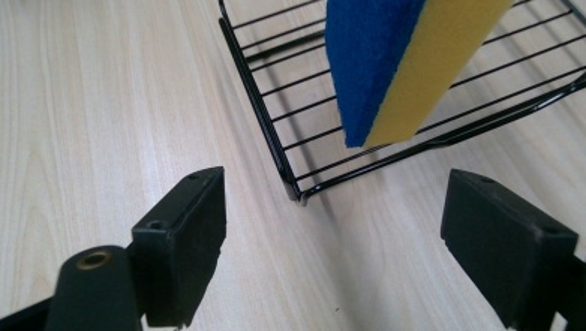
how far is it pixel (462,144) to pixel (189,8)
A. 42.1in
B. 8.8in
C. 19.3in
B. 8.8in
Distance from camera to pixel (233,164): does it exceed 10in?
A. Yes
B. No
B. No
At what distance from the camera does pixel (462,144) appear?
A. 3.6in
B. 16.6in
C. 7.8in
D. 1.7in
C. 7.8in
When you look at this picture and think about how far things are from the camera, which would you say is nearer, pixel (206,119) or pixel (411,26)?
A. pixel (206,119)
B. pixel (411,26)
B. pixel (411,26)
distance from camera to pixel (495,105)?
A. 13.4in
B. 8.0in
B. 8.0in
